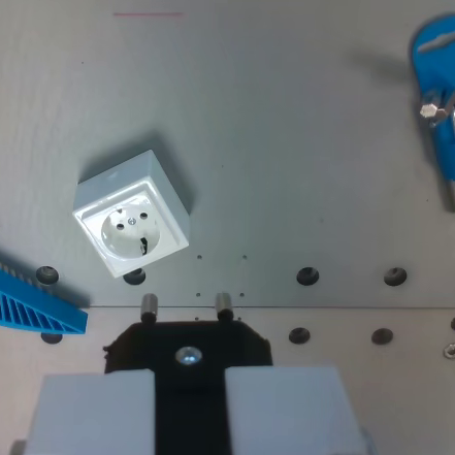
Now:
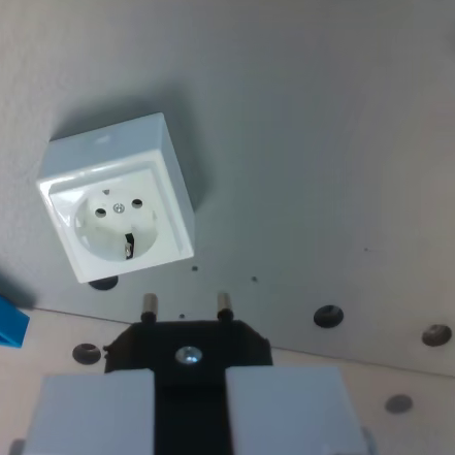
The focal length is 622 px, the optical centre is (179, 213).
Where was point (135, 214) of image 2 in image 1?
[144, 223]
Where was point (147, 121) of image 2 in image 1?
[141, 157]
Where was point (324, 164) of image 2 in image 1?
[274, 164]
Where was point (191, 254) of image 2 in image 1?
[187, 244]
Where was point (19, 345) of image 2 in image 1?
[83, 332]
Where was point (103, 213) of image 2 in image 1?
[122, 226]
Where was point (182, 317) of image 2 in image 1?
[198, 296]
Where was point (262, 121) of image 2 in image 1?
[222, 142]
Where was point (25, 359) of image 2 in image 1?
[90, 344]
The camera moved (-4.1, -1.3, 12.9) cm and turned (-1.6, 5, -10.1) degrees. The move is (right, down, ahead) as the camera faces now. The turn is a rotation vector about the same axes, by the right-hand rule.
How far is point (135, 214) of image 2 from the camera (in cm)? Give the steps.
Match in image 1: (144, 223)
Lens distortion: small
With the camera's turn undone = (144, 223) rotated by (1.6, -5, 10.1) degrees = (90, 195)
Disparity in x = 90 - 135 = -45 px
Pixels from centre = 90 - 179 = -89 px
Depth = (focal length · move right - pixels from centre · move ahead) / disparity = (622 · (-4.1) - (-89) · 12.9) / (-45) = (-2550.2 - (-1148.1)) / (-45) = -1402.1 / (-45) = 31.2 cm
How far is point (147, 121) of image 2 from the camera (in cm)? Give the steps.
Match in image 1: (141, 157)
Lens distortion: small
With the camera's turn undone = (141, 157) rotated by (1.6, -5, 10.1) degrees = (98, 128)
Disparity in x = 98 - 147 = -49 px
Pixels from centre = 98 - 179 = -81 px
Depth = (focal length · move right - pixels from centre · move ahead) / disparity = (622 · (-4.1) - (-81) · 12.9) / (-49) = (-2550.2 - (-1044.9)) / (-49) = -1505.3 / (-49) = 30.7 cm
